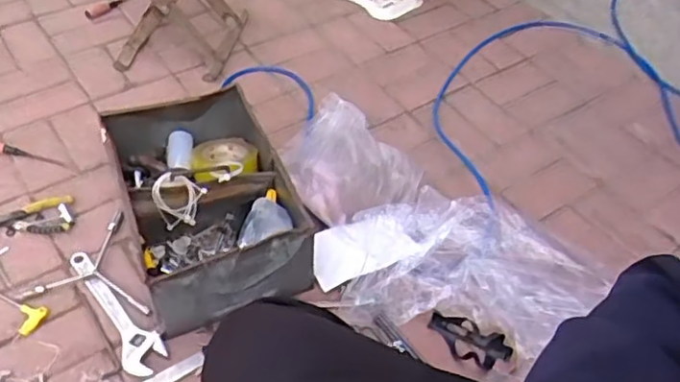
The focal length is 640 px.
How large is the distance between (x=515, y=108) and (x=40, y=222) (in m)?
1.02

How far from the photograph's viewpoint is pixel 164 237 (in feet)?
3.73

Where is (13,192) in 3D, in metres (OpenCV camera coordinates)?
(-0.630, 0.003, 1.235)

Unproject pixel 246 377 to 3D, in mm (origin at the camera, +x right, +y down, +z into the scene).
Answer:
(-73, 146, 501)

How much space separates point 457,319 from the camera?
1.07 m

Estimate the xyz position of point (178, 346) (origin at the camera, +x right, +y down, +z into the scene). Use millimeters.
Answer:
(-262, 251, 1036)

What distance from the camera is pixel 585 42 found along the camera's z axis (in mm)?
1560

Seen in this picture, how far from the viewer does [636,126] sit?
138.1cm

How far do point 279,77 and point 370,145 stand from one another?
13.22 inches

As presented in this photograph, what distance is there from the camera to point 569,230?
1163mm

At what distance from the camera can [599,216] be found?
3.981 feet

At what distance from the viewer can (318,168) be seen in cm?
123.4

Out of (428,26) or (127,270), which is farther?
(428,26)

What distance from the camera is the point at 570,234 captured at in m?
1.15

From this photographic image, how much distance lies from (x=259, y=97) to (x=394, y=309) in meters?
0.61

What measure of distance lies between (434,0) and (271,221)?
87.5 cm

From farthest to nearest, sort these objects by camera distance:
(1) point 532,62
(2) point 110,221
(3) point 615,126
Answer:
(1) point 532,62, (3) point 615,126, (2) point 110,221

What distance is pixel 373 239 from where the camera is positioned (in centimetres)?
115.6

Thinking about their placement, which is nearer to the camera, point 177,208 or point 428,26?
point 177,208

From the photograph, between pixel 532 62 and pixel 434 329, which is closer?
pixel 434 329

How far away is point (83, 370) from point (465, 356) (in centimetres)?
60.2

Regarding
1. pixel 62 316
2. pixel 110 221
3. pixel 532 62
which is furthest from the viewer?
pixel 532 62

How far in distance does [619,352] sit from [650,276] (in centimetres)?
7.4
